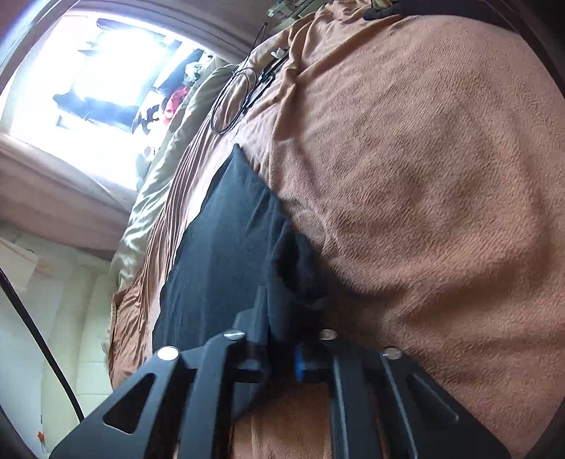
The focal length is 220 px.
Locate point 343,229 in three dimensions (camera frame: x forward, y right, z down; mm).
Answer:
(135, 39, -5)

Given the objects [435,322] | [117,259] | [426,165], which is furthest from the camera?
[117,259]

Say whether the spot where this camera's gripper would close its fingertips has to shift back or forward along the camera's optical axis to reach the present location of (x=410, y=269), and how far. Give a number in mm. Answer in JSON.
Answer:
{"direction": "back", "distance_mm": 35}

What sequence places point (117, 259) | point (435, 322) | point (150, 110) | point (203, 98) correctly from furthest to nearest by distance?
point (150, 110) → point (117, 259) → point (203, 98) → point (435, 322)

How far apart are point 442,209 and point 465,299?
0.05 metres

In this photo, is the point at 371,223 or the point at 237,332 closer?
the point at 237,332

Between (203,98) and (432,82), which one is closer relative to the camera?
(432,82)

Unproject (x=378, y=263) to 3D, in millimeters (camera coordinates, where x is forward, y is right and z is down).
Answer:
(110, 52, 14)

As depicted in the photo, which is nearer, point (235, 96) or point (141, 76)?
point (235, 96)

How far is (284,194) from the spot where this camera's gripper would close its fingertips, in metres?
0.10

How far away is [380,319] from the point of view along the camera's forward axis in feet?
0.33

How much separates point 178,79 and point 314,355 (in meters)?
1.87

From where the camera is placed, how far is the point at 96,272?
1.41 metres

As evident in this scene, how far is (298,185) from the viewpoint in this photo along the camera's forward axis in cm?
18.5

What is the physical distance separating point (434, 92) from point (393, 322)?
14.9 cm

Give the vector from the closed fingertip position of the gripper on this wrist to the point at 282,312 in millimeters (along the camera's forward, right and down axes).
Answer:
(-37, 0, -4)

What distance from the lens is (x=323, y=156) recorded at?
174 mm

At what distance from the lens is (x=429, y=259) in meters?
0.09

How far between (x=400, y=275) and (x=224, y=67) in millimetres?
1148

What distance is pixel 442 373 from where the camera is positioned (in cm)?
6.4

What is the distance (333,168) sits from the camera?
160 millimetres

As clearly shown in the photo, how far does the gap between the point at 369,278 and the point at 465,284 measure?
0.173ft

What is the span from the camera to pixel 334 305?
12.3 centimetres

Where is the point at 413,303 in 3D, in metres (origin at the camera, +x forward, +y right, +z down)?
(0.087, 0.062, 0.031)

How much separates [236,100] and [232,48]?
1009mm

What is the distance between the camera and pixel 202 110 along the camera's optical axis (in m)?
0.87

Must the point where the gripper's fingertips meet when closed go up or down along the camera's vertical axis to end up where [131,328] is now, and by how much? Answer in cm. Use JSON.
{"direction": "down", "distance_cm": 40.0}
